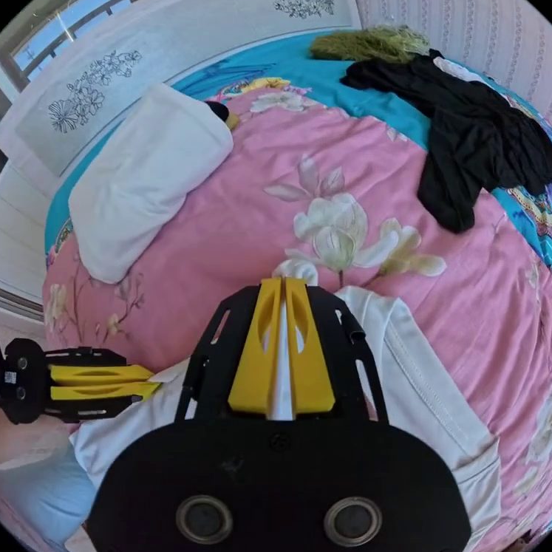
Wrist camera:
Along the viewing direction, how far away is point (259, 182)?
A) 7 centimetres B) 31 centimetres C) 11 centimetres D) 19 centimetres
B)
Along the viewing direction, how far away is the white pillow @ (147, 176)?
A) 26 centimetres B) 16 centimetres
A)
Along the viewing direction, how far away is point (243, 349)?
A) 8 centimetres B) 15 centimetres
A)
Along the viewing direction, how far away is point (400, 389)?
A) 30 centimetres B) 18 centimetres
B)
